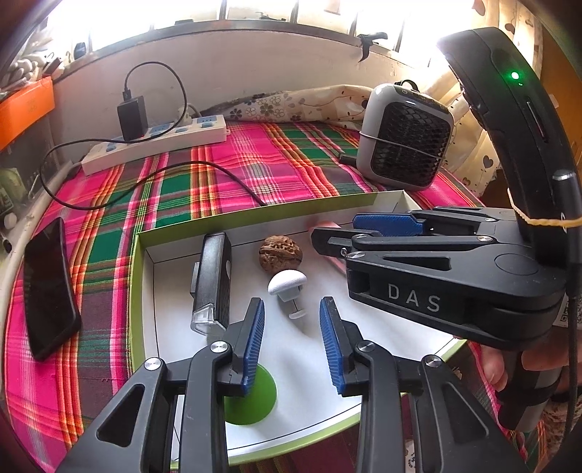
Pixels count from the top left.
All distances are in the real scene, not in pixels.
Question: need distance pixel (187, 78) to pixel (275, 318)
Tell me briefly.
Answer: Straight line: 437 millimetres.

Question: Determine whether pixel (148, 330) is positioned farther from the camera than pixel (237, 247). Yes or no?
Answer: no

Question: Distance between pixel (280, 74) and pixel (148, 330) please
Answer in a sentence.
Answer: That's roughly 472 millimetres.

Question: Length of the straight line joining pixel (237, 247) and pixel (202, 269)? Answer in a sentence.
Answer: It comes to 47 millimetres.

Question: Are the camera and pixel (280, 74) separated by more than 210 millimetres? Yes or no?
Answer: yes

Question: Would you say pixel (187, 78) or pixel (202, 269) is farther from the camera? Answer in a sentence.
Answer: My answer is pixel (187, 78).

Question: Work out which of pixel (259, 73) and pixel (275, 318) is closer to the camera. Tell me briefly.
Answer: Going with pixel (275, 318).

